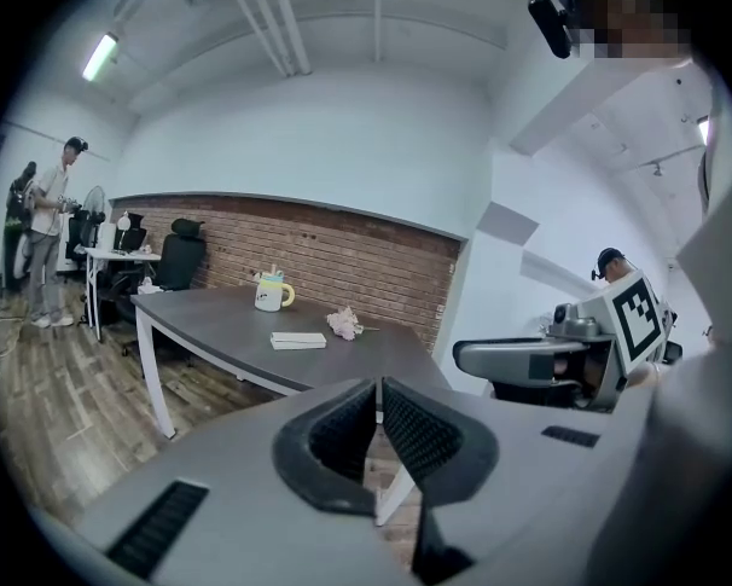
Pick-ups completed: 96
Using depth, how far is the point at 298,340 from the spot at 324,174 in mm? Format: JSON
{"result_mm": 1128}
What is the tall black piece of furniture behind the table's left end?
Chair
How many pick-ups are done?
96 pick-ups
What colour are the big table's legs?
White
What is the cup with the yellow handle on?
It is on the dark table.
